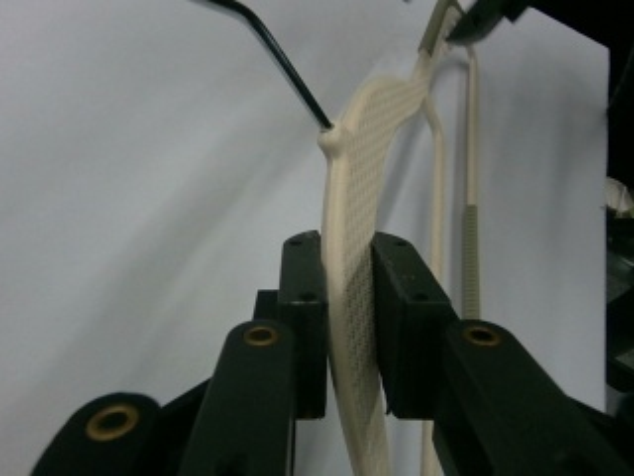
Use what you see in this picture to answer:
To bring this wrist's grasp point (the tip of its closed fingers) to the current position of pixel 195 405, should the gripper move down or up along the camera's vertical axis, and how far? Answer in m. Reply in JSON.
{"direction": "down", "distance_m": 0.018}

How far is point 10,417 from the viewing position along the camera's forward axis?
12.0 cm

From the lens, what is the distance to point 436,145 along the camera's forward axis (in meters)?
0.237

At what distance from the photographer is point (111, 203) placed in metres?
0.163

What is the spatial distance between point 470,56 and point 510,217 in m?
0.134

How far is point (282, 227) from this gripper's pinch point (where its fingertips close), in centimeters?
7.4

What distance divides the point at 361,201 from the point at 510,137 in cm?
20.4

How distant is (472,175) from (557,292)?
0.244ft

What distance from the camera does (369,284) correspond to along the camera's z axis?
0.325ft

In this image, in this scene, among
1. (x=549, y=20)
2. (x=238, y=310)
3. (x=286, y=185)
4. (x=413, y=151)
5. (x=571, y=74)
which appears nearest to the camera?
(x=238, y=310)

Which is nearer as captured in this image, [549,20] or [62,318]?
[62,318]

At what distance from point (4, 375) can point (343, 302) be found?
10.8 cm

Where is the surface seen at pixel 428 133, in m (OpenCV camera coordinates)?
(0.064, -0.059, 0.246)

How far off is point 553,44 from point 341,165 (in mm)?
350

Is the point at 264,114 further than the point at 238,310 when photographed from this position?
Yes

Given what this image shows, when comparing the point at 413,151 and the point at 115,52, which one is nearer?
the point at 115,52

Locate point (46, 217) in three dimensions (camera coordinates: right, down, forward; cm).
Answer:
(-9.7, -0.7, 15.2)

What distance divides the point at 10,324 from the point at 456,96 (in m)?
0.261

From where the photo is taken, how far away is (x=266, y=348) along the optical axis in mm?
67

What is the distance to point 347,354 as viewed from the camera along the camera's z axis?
8.8cm

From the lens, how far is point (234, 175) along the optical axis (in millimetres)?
188

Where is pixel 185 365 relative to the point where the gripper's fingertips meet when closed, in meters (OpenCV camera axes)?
(-0.052, 0.035, 0.029)

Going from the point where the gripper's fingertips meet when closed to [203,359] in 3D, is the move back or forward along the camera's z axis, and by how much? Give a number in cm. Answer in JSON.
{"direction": "forward", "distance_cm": 3.2}

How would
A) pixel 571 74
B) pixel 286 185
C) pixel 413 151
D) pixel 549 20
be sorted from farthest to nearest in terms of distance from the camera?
pixel 549 20 → pixel 571 74 → pixel 413 151 → pixel 286 185

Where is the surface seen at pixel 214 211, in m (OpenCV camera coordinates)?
(-0.042, -0.011, 0.176)

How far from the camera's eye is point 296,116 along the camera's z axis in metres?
0.218

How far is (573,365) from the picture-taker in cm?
19.9
